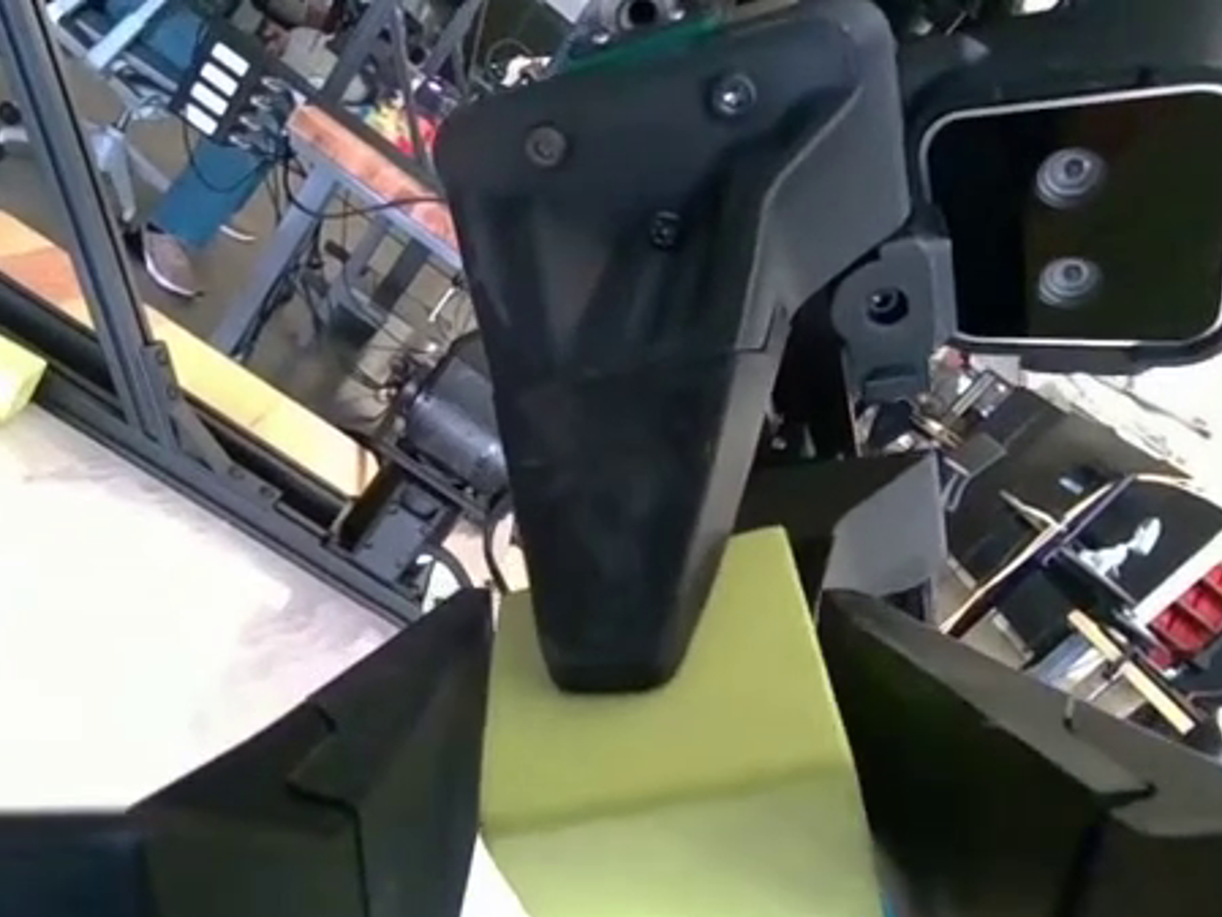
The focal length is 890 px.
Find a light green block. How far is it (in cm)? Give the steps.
Location: (673, 801)
Edges: (482, 812), (841, 732)
Size in the image = √((841 - 482)² + (812 - 732)²) = 368 px
Actual size ≈ 3.2 cm
Distance = focal length × actual size / size in the image = 890 × 3.2 / 368 = 7.7 cm
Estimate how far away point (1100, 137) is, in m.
0.134
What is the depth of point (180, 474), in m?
0.495
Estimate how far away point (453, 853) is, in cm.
8.7
